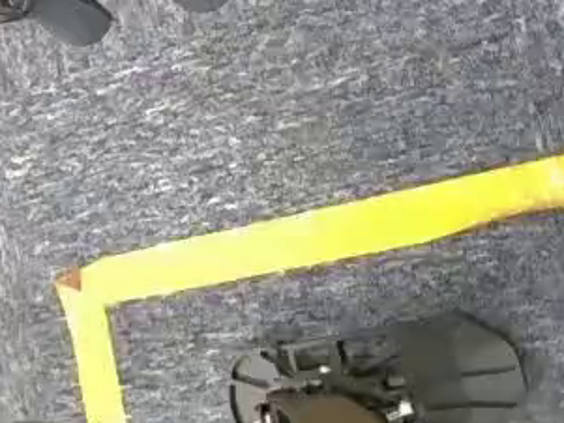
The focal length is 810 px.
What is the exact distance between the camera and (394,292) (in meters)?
0.632

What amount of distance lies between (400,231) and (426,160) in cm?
5.8

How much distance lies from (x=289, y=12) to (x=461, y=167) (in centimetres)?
18.4

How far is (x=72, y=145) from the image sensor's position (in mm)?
726

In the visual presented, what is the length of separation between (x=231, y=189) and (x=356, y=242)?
0.374 feet

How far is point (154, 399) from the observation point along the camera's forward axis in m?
0.709

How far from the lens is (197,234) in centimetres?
68.6

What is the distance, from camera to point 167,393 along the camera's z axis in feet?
2.309

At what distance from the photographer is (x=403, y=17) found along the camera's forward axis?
61.8 centimetres

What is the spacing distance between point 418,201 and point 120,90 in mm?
278

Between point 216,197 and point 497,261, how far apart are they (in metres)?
0.229

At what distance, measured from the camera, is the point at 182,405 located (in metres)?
0.700

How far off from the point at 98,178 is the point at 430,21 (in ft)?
1.041

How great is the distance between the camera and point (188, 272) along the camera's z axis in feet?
2.267

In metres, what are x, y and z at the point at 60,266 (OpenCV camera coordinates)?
(-0.208, 0.052, 0.736)

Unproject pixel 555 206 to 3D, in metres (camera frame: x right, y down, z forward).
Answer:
(0.190, -0.004, 0.589)

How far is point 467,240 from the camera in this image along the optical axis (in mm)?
610

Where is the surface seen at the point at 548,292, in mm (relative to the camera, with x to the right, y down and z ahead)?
(185, 57, 594)
